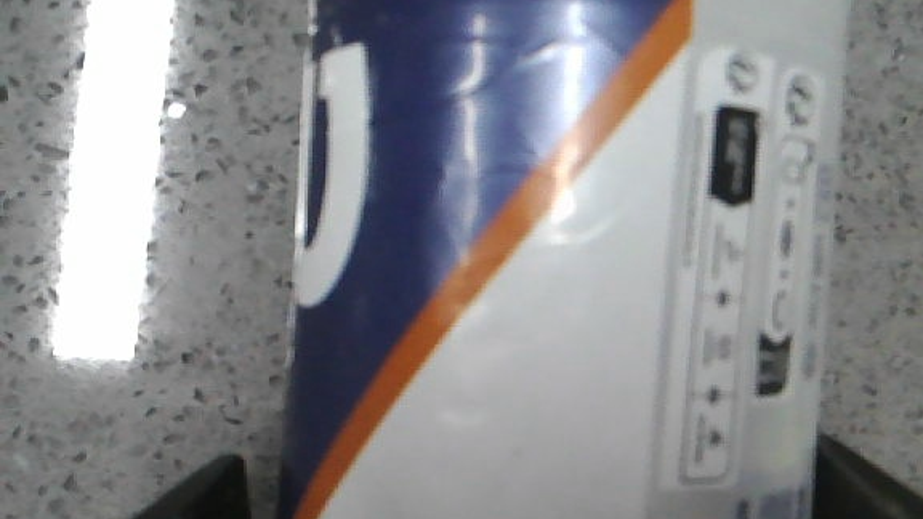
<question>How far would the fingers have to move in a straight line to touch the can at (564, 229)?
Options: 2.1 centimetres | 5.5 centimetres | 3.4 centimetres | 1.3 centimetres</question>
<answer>5.5 centimetres</answer>
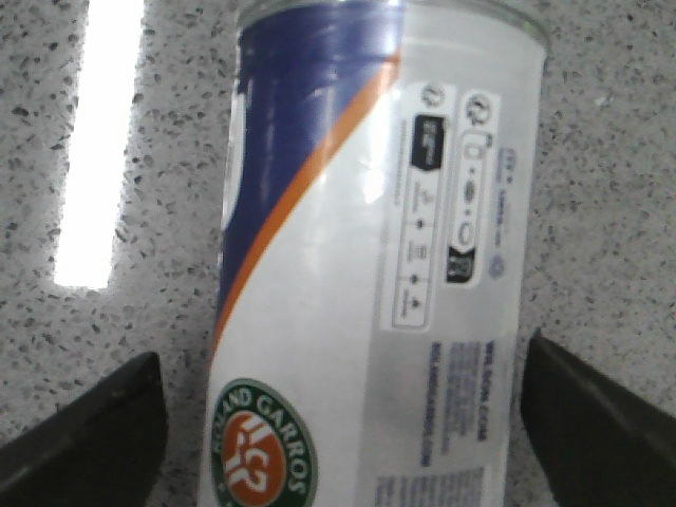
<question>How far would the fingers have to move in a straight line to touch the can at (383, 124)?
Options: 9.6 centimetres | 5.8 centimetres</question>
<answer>5.8 centimetres</answer>
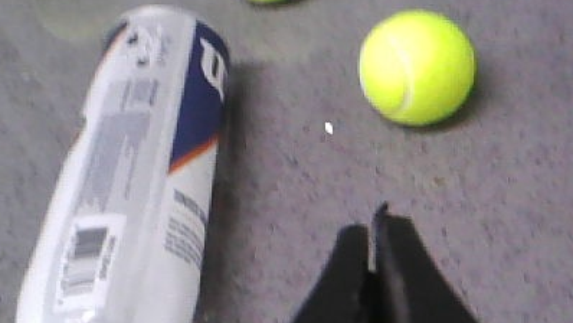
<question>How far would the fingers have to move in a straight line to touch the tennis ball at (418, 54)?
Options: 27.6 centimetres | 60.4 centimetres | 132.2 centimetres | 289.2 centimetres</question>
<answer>27.6 centimetres</answer>
